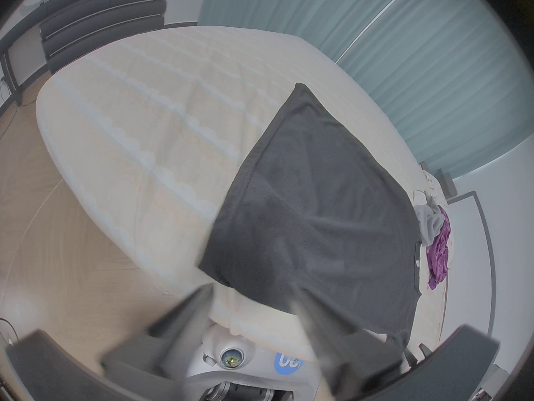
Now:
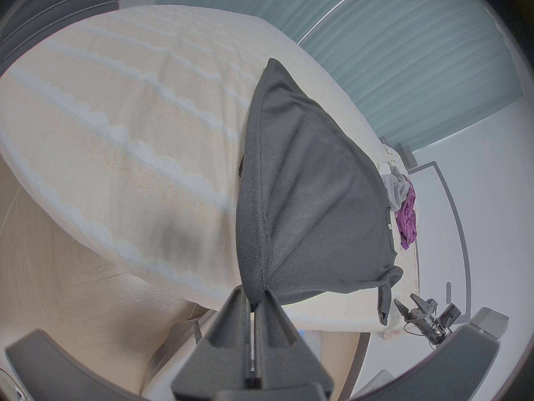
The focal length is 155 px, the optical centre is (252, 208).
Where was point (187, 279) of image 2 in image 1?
[185, 287]
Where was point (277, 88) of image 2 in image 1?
[303, 114]
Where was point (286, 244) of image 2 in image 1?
[282, 274]
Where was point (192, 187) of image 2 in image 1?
[202, 212]
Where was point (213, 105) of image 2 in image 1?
[233, 135]
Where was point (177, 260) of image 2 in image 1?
[180, 270]
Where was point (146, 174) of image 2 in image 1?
[166, 197]
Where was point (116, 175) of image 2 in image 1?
[142, 195]
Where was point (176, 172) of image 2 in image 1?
[190, 198]
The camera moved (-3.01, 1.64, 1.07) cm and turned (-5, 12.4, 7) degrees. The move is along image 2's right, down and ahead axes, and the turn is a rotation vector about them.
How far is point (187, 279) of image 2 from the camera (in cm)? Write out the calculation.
In image 1: (185, 287)
Lens distortion: too large to triangulate
Depth by eye ≈ 10.9 cm
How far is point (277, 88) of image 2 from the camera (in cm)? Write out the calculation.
In image 1: (303, 114)
Lens distortion: too large to triangulate
Depth by eye ≈ 24.2 cm
